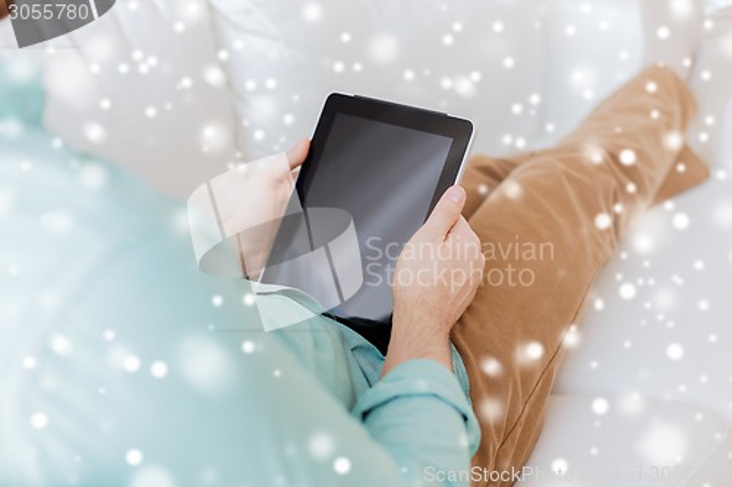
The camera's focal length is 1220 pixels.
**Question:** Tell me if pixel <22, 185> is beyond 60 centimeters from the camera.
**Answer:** Yep

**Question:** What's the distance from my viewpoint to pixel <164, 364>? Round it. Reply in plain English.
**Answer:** Roughly 80 centimeters from the viewpoint.

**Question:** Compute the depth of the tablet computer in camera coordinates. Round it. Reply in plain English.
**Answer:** Close to 118 centimeters.

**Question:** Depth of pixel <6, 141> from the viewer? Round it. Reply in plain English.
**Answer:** I'd say 83 centimeters.

